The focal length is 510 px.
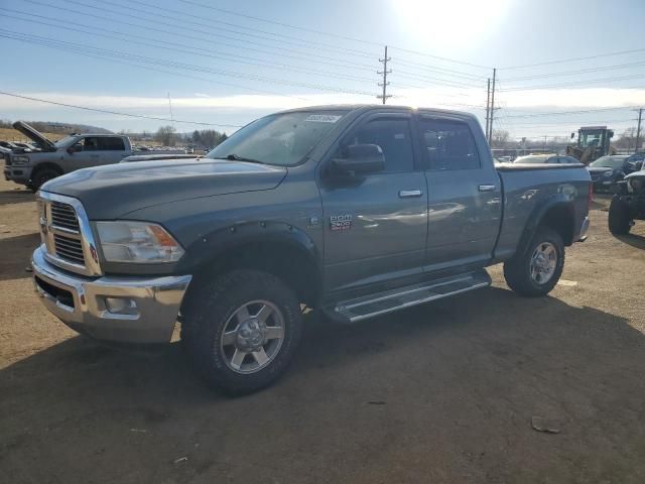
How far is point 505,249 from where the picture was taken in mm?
5473

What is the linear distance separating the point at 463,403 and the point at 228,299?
5.71 ft

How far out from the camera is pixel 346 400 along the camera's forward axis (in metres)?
3.47

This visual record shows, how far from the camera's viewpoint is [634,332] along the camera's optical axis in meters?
4.89

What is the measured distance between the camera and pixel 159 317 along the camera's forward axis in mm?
3041

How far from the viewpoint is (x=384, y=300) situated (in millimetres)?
4258

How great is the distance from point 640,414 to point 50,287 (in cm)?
402

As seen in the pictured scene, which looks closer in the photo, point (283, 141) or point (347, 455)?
point (347, 455)

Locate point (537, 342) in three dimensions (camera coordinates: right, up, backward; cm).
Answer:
(197, -92, -462)

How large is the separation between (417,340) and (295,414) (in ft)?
5.65

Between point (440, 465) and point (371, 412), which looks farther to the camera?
point (371, 412)

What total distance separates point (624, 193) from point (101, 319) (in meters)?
10.6

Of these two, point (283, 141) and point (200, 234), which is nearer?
point (200, 234)

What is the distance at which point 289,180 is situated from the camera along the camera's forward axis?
363cm

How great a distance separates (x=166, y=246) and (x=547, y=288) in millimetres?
4787

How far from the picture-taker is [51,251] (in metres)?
3.50

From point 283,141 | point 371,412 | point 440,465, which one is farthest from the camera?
point 283,141

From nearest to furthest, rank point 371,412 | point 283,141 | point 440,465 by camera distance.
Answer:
1. point 440,465
2. point 371,412
3. point 283,141

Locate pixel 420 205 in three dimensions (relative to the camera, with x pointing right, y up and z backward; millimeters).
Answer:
(855, 320, -4395)

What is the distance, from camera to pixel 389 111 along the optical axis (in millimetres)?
4418

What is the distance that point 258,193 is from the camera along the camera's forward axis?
345 centimetres

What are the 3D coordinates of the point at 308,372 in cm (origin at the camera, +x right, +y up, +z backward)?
(-11, -101, -392)

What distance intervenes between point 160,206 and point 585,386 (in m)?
3.26
